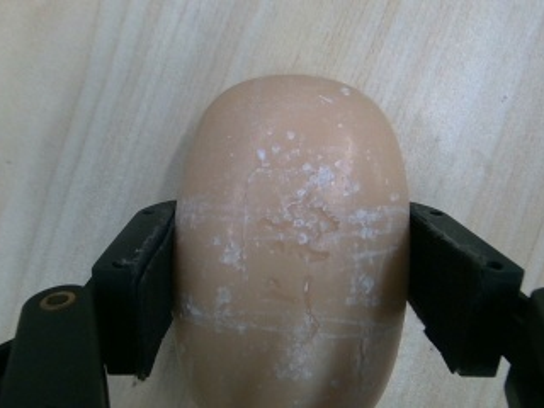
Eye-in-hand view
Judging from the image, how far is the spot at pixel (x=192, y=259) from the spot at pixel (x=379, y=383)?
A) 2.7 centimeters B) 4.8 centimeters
B
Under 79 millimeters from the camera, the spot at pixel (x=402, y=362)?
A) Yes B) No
B
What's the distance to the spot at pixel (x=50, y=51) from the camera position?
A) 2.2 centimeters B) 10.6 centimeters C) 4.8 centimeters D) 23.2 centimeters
B
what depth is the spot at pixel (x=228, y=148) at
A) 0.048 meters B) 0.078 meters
B
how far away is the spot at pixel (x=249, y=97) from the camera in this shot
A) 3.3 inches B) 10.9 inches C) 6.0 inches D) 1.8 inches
A
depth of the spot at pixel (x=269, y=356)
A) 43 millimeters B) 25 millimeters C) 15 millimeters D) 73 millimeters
D
